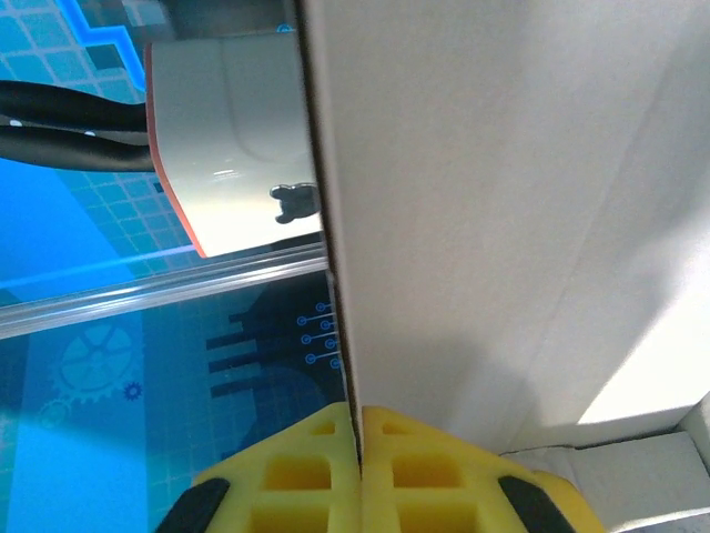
Prompt: closest to cam between the spot at pixel <173, 51> and the spot at pixel <43, 22>?
Response: spot at pixel <173, 51>

Prompt: How far back from the lens is the spot at pixel <333, 484> in cm? No need to be exact. Digits only.
Response: 6

Prompt: From where this photo was taken, how far away is the spot at pixel <239, 82> in cm? No need to be exact. Digits only.
Response: 29

Prompt: what's the real distance the spot at pixel <333, 484> to the spot at pixel <285, 152>
Give it in cm. No need to be exact. Digits only.
Response: 25

Prompt: At what distance from the camera does the spot at pixel <120, 70> appear in cm? No need to be exact. Digits only.
Response: 47

Prompt: Tell me how far into the scene the spot at pixel <236, 158> sits, measured from the camera. Give it in cm. No need to be exact. Digits only.
Response: 27

Prompt: Find the depth of the spot at pixel <285, 152>. Give it in cm. No need to be exact. Digits only.
Response: 28

